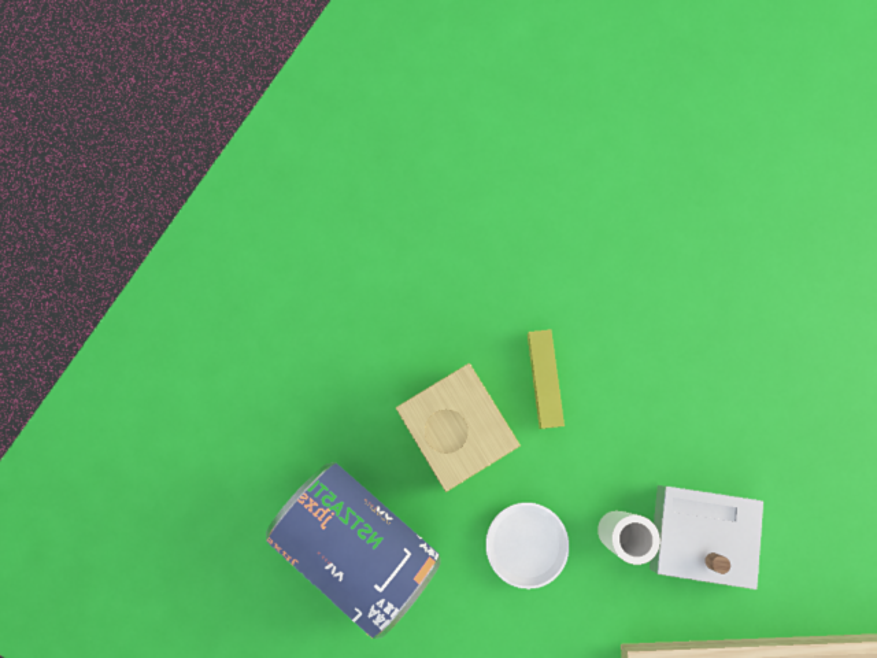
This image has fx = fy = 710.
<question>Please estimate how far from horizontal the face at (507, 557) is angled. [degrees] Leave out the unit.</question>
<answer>0</answer>
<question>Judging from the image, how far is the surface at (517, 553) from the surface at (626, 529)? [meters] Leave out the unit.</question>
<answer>0.09</answer>
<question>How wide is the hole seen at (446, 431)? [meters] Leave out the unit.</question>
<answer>0.03</answer>
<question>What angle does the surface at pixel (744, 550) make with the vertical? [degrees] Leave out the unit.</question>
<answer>90</answer>
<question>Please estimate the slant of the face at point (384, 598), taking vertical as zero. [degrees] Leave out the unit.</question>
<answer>83</answer>
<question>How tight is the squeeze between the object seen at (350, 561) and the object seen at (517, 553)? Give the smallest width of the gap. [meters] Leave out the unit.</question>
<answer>0.04</answer>
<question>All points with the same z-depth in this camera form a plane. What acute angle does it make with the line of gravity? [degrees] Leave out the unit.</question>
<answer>80</answer>
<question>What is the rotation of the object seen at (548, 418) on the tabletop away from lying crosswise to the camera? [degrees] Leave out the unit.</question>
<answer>84</answer>
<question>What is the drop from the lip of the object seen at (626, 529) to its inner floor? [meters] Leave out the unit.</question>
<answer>0.05</answer>
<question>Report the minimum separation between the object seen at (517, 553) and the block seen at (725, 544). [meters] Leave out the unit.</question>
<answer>0.06</answer>
